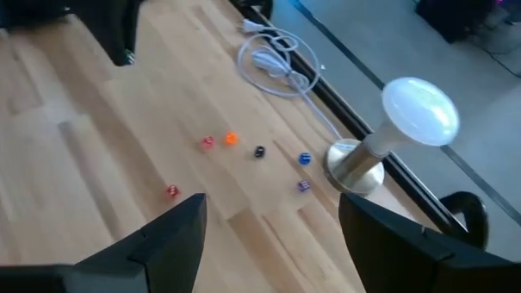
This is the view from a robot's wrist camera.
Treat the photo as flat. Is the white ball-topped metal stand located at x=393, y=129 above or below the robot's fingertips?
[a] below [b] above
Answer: b
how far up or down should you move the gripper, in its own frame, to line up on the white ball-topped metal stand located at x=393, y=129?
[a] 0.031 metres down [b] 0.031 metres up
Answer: a
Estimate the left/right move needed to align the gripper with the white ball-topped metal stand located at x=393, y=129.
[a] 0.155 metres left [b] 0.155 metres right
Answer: b
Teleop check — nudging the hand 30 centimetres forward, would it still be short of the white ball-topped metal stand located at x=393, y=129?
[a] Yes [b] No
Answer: b
